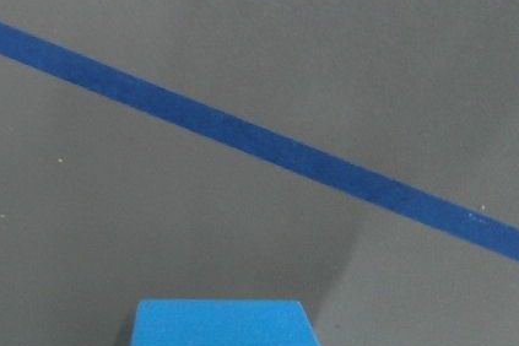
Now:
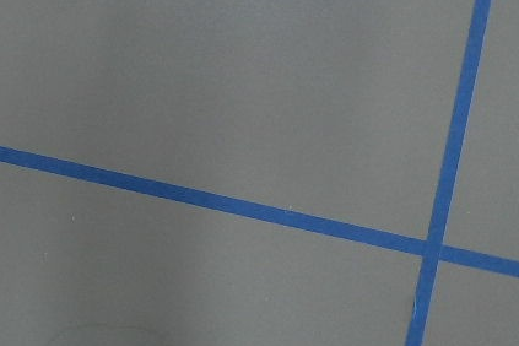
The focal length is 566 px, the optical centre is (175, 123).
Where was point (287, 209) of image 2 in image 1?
[474, 209]
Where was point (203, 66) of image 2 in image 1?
out of view
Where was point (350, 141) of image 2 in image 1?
out of view
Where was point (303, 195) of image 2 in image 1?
[512, 189]
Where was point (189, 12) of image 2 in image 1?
out of view
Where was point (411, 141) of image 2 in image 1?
out of view
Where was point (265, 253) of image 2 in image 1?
[411, 284]
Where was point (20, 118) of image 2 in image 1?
out of view
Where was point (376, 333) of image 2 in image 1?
out of view
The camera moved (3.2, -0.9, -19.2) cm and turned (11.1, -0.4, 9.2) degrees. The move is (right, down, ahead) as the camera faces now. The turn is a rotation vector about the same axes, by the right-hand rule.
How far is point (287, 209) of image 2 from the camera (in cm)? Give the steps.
Match in image 1: (474, 209)
Lens distortion: small
With the camera's turn undone = (474, 209) rotated by (-11.1, 0.4, -9.2) degrees = (511, 273)
Shift in x = 511 - 287 = 224 px
Pixels from centre = 511 - 175 = 336 px
Depth = (focal length * move right - pixels from centre * move ahead) / shift = (566 * 3.2 - 336 * (-19.2)) / 224 = (1811.2 - (-6451.2)) / 224 = 8262.4 / 224 = 36.9 cm
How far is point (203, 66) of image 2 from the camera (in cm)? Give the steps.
Match in image 1: out of view, so can't triangulate
Depth by eye: about 37.6 cm
